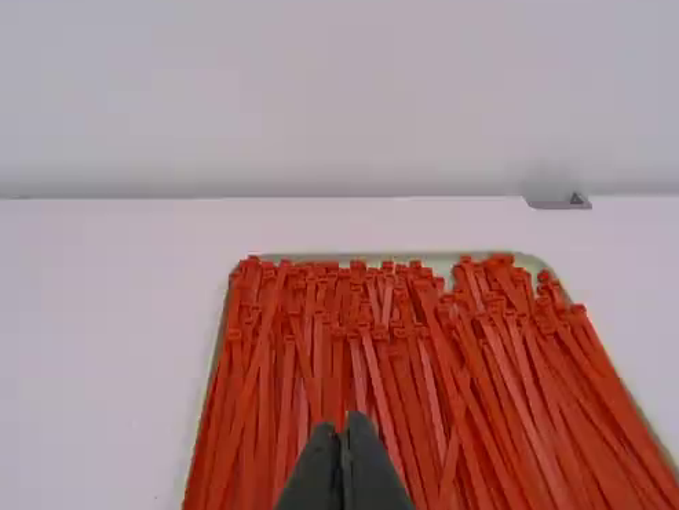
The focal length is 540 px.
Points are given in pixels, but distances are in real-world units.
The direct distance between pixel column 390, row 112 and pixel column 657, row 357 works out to 32.5 cm.
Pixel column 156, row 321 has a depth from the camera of 39.3 cm.
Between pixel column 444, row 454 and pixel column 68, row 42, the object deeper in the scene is pixel column 68, row 42.
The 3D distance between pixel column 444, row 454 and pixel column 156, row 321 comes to 22.3 cm.
